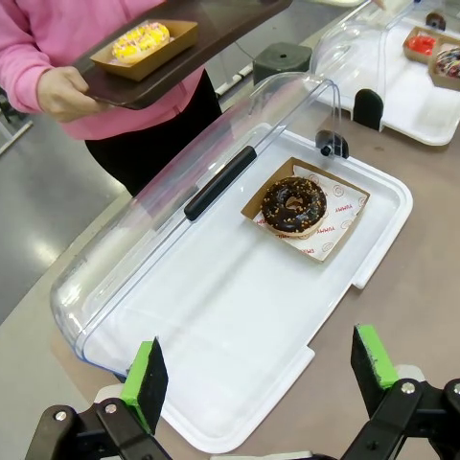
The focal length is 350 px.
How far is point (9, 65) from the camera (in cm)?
40.3
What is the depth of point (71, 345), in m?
0.289
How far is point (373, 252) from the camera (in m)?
0.436
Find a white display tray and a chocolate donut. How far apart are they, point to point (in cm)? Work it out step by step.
White display tray: pixel (234, 304), depth ≈ 46.0 cm
Chocolate donut: pixel (293, 205), depth ≈ 49.3 cm
Difference in the image plane ≈ 15.9 cm
Depth difference = 49.3 − 46.0 = 3.3 cm
Total distance = √(difference in the image plane² + depth difference²) = √(15.9² + 3.3²) = 16.2 cm
